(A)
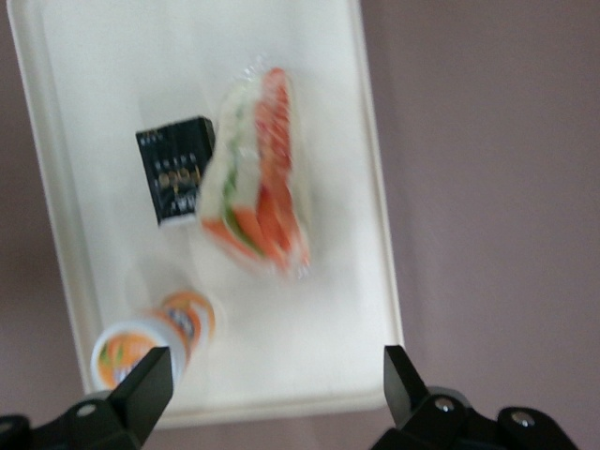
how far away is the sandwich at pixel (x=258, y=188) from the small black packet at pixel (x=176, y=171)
98 mm

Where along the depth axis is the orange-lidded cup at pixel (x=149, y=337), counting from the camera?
216 mm

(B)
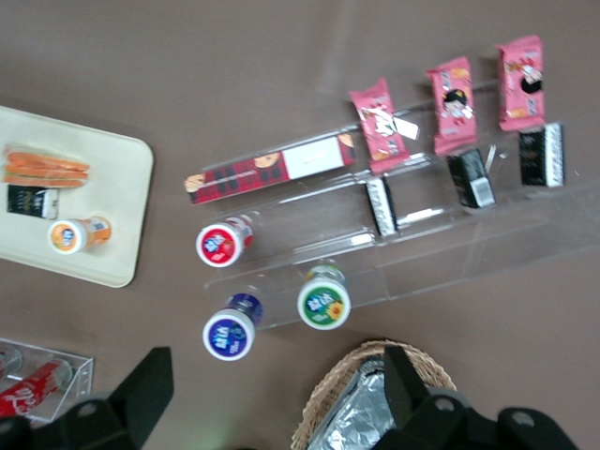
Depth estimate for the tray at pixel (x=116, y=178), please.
623 mm

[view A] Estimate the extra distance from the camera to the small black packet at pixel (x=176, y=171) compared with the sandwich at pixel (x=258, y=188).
67 mm

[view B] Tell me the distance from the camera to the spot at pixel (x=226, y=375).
655 mm

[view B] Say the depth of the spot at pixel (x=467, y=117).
502 mm

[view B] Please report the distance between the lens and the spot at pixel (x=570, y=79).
544 mm

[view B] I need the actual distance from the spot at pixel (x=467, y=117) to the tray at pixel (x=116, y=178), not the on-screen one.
572 mm

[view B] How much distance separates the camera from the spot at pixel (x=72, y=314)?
664 mm

